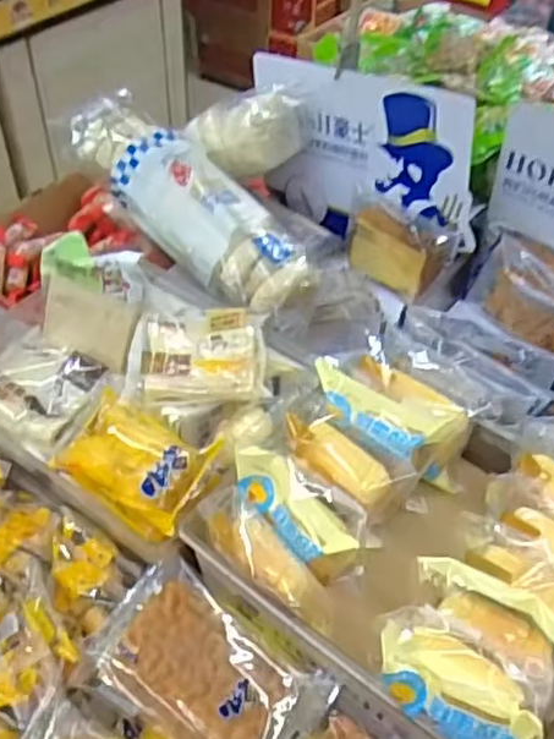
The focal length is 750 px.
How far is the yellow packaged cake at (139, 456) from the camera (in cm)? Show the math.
Endpoints: (86, 421), (198, 497)
True size ≈ 11.4 cm
Apparent size = √((198 − 86)² + (497 − 421)²) = 135 px
Distance from the camera = focal length × true size / apparent size = 750 × 11.4 / 135 = 63.3 cm
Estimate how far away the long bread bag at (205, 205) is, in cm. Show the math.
Endpoints: (82, 109), (288, 296)
True size ≈ 30.3 cm
Apparent size = √((288 − 82)² + (296 − 109)²) = 278 px
Distance from the camera = focal length × true size / apparent size = 750 × 30.3 / 278 = 81.7 cm
